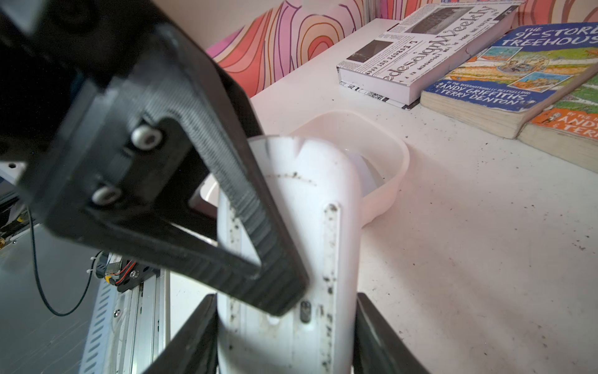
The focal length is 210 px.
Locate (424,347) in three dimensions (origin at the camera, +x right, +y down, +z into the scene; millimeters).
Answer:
(115, 128, 177)

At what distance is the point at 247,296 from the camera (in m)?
0.067

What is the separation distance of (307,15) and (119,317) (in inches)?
30.29

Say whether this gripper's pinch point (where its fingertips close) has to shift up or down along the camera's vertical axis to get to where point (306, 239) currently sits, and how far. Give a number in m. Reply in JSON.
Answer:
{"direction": "up", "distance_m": 0.033}

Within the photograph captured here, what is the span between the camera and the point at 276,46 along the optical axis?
61.7cm

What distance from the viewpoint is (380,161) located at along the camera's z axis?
29.1 centimetres

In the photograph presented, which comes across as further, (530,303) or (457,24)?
(457,24)

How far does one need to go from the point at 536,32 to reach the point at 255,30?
1.848ft

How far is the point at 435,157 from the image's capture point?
0.282m

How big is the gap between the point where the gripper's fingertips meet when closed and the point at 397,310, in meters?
0.158

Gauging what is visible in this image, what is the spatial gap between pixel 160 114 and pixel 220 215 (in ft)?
0.111

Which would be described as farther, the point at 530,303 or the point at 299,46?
the point at 299,46

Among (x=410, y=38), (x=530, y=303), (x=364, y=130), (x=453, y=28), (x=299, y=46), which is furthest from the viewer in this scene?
(x=299, y=46)

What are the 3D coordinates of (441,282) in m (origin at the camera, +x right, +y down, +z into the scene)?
(0.146, 0.086, 0.200)

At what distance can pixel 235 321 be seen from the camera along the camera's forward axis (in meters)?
0.076

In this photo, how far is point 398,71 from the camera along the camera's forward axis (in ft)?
1.172

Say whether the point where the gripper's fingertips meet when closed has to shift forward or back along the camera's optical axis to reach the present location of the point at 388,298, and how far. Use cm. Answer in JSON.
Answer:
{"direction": "forward", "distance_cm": 11.2}

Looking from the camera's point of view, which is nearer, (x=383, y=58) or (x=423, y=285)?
(x=423, y=285)

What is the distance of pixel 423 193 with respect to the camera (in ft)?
0.847

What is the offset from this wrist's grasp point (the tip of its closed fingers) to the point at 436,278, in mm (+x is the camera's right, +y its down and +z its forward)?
(143, 33, 108)

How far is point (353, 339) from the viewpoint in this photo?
0.269 feet

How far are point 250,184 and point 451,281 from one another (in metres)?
0.230

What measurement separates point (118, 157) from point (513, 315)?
11.01 inches

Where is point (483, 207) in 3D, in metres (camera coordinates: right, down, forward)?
(0.211, 0.021, 0.226)

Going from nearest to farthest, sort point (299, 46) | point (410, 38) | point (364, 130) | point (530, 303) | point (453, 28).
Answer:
point (530, 303) < point (364, 130) < point (453, 28) < point (410, 38) < point (299, 46)

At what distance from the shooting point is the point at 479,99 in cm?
27.3

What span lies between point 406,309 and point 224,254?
204 mm
